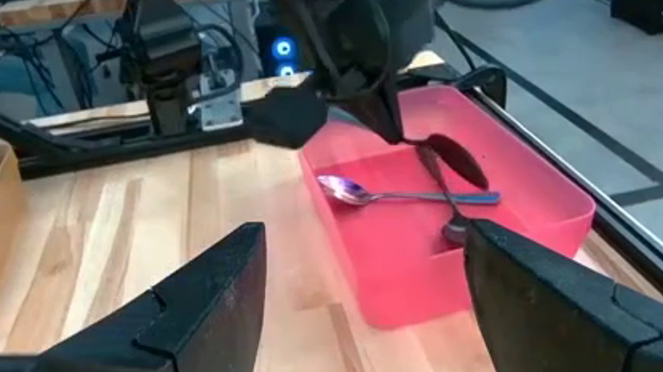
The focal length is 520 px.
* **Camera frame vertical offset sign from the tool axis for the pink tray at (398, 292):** down
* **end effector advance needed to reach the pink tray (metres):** 0.212
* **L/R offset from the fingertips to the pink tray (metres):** 0.035 right
